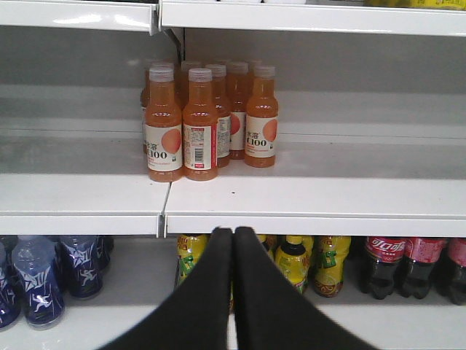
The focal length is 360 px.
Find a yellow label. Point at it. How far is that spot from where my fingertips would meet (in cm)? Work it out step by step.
Where the fingertips would meet: at (231, 253), depth ≈ 12.0 cm
Yellow label: at (332, 247), depth ≈ 76.0 cm
Forward = object depth - fingertip depth = 76.0 - 12.0 = 64.0 cm
Right of the fingertips ≈ 21.2 cm
Down from the fingertips ≈ 14.6 cm
Distance = sqrt(forward^2 + right^2 + down^2) = sqrt(64.0^2 + 21.2^2 + 14.6^2) = 69.0 cm
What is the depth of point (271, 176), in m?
0.694
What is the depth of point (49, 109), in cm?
82.7
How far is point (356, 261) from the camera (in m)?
0.904
